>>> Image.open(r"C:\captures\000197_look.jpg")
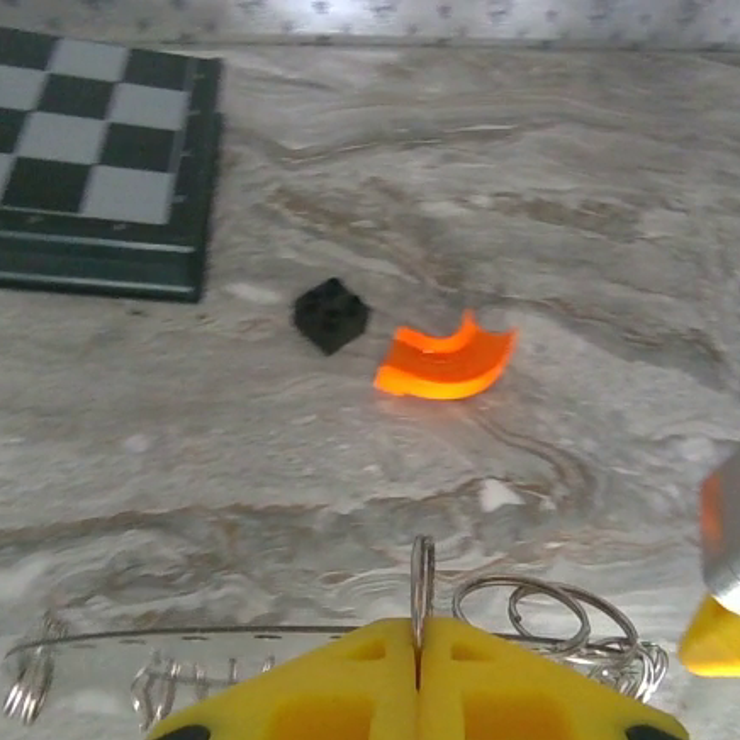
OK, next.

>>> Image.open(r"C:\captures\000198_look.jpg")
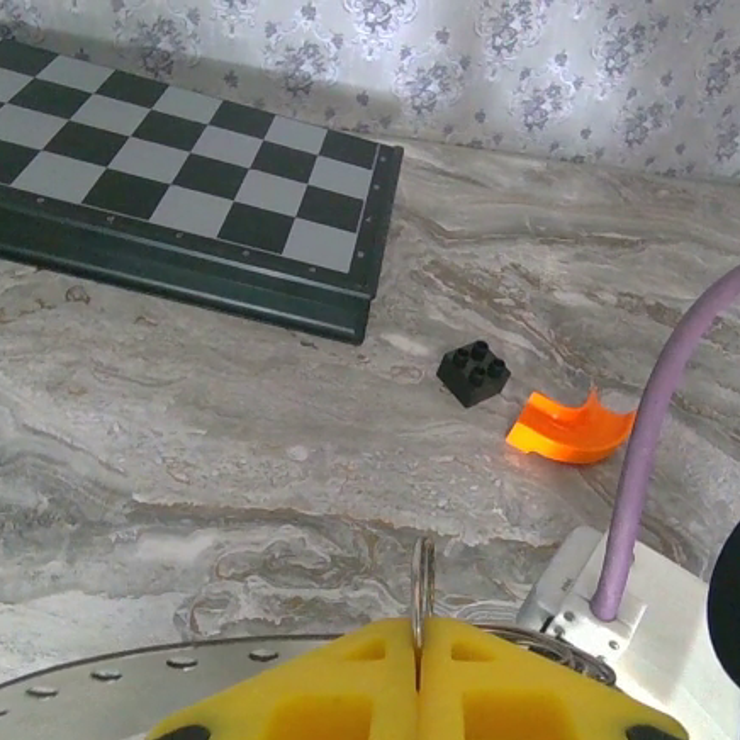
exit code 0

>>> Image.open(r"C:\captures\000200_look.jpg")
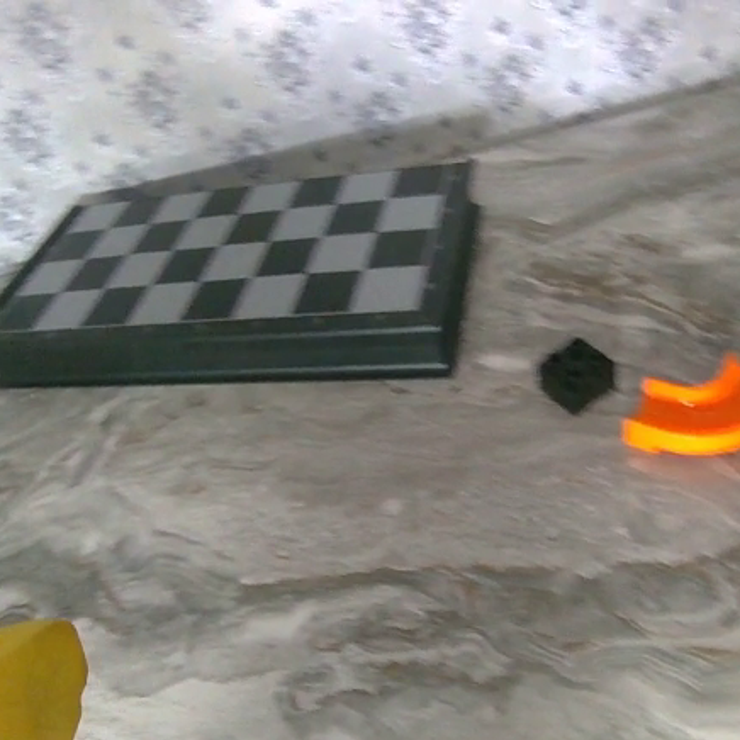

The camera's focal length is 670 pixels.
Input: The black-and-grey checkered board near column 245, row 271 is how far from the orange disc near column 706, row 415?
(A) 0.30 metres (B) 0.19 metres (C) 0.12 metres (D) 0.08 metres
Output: (A) 0.30 metres
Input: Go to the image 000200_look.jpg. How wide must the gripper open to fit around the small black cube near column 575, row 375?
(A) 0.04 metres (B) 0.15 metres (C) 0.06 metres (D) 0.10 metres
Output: (A) 0.04 metres
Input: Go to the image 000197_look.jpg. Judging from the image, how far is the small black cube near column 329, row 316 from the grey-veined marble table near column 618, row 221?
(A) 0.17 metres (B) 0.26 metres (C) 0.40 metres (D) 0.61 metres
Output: (B) 0.26 metres
